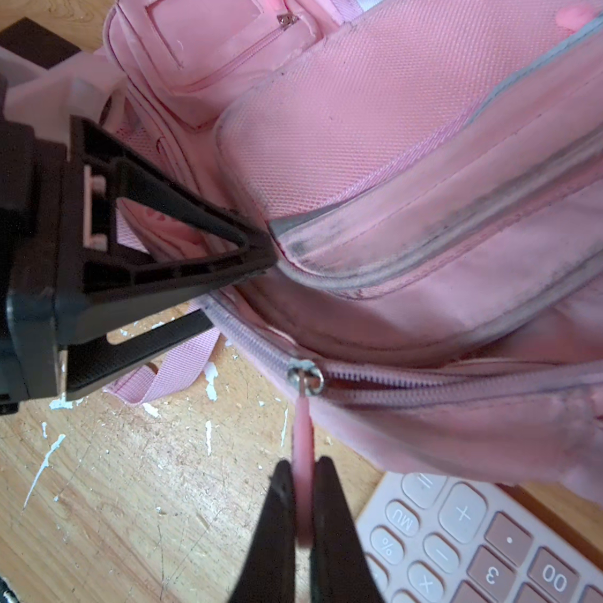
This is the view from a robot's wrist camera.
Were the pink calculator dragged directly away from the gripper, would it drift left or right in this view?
Right
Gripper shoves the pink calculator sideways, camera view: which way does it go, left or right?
Right
